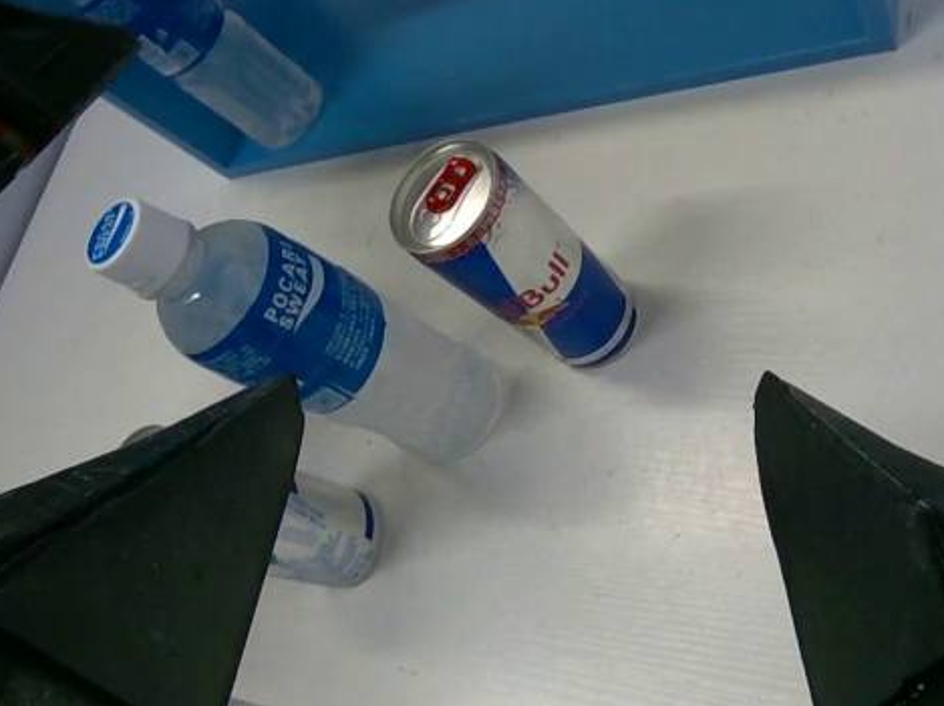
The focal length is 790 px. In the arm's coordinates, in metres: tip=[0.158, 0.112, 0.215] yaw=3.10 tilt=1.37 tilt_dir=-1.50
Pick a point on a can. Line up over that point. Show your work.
Can: pixel (469, 220)
Going straight down, the gripper lands at: (807, 557)
Gap right in the image ~ -0.079 m
Gap up in the image ~ 0.111 m
Image right, in the arm's axes = (cos(yaw), sin(yaw)) = (cos(3.10), sin(3.10)) = (-0.999, 0.042)
Image up, in the arm's axes = (-sin(yaw), cos(yaw)) = (-0.042, -0.999)
Move = gap right * image right + gap up * image up = -0.079 * (-0.999, 0.042) + 0.111 * (-0.042, -0.999) = (0.074, -0.114) m
New position = tip + move = (0.158, 0.112) + (0.074, -0.114) = (0.232, -0.002) m
Distance to move = sqrt(0.074**2 + (-0.114)**2) = 0.136 m
Already lined up (within 0.02 m)? 0.136 >= 0.02, so no
